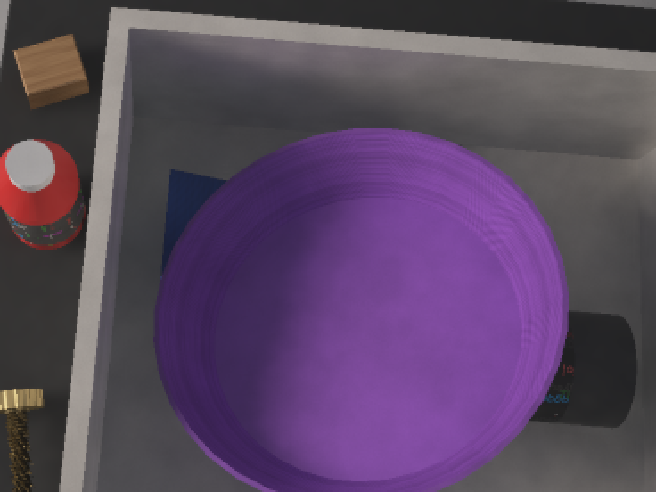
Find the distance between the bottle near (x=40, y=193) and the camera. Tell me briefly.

The depth at the bottle near (x=40, y=193) is 711mm.

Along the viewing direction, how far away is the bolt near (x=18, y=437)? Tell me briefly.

The bolt near (x=18, y=437) appears at a camera distance of 760mm.

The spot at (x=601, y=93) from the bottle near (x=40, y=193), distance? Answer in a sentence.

Measured in 3D, the distance from the spot at (x=601, y=93) to the bottle near (x=40, y=193) is 363mm.

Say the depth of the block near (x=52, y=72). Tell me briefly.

The block near (x=52, y=72) lies at roughly 809mm from the camera.

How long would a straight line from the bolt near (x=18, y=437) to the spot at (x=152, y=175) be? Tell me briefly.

The bolt near (x=18, y=437) and the spot at (x=152, y=175) are 211mm apart.

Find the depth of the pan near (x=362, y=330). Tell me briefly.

Measured from the camera, the pan near (x=362, y=330) is 712mm away.

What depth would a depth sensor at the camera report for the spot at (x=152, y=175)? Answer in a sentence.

In camera coordinates, the spot at (x=152, y=175) has a depth of 833mm.

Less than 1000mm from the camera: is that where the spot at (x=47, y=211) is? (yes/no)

Yes.

